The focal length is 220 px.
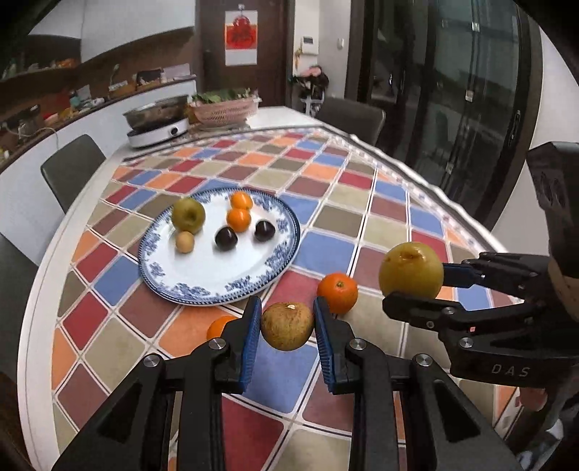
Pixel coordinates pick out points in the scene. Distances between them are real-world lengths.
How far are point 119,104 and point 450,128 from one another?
7.916 feet

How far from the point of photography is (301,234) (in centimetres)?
29.7

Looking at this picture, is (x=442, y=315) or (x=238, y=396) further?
(x=238, y=396)

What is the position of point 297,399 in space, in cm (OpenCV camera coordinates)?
(0.9, 12.7, 15.3)

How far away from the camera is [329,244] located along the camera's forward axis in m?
0.29

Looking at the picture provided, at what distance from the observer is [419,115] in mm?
1083

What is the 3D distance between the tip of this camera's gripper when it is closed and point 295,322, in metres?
0.03

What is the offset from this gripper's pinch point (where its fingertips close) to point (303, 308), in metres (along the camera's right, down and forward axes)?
(0.009, -0.002, -0.017)

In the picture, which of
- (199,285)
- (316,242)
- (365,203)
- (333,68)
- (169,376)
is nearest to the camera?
(169,376)

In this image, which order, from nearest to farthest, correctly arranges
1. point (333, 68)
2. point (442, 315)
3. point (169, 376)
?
point (169, 376), point (442, 315), point (333, 68)

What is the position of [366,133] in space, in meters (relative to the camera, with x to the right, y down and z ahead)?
(0.278, -0.393, 0.671)

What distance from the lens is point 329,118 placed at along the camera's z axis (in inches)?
31.77

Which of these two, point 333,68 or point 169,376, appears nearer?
point 169,376

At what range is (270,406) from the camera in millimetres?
148

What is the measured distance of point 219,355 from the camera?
72 millimetres

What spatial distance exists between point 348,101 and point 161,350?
38.37 inches

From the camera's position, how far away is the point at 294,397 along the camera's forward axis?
6.08 inches

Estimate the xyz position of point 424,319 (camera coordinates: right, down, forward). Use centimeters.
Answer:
(8.0, 4.2, 10.7)

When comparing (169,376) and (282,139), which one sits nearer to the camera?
(169,376)

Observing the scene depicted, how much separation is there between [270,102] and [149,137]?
6.504ft

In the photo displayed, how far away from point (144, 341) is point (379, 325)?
242 millimetres

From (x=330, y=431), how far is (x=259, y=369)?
83mm

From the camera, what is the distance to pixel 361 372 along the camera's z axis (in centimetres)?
6.6

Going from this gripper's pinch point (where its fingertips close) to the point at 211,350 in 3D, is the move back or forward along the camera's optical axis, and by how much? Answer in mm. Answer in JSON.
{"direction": "back", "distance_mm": 57}

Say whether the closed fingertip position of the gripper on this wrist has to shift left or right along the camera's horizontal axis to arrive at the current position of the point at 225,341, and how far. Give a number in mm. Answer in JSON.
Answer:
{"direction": "left", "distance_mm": 24}

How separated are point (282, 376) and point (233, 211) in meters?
0.21

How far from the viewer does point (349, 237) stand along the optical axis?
0.30 meters
